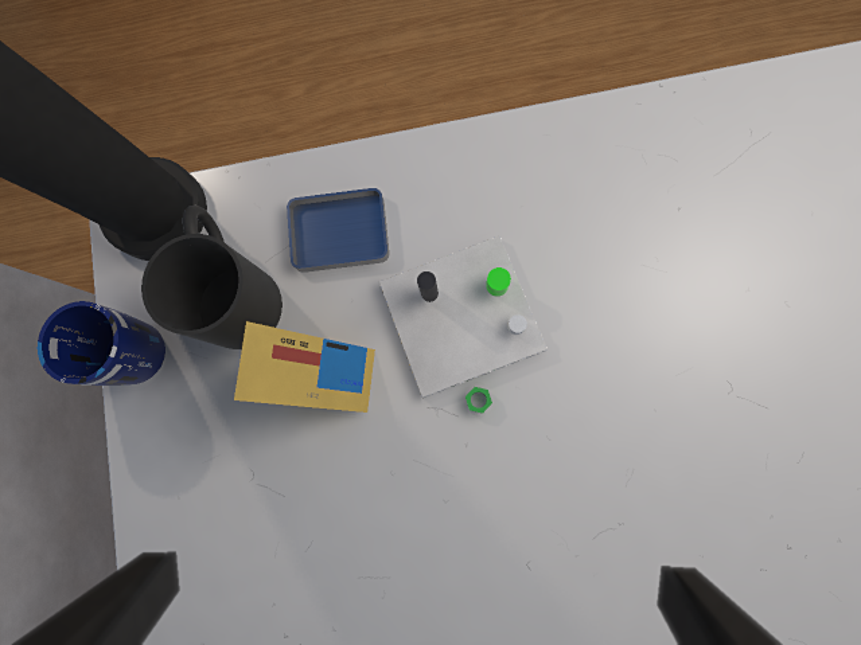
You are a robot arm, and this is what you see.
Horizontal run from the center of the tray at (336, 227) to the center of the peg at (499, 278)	145 millimetres
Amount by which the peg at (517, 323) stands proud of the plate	11 millimetres
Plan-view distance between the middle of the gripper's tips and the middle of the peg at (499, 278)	141 millimetres
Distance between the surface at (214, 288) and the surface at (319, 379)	139 millimetres
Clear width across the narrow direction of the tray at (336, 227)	59 millimetres
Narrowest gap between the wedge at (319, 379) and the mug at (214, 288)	19 millimetres
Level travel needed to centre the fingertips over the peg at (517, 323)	115 millimetres
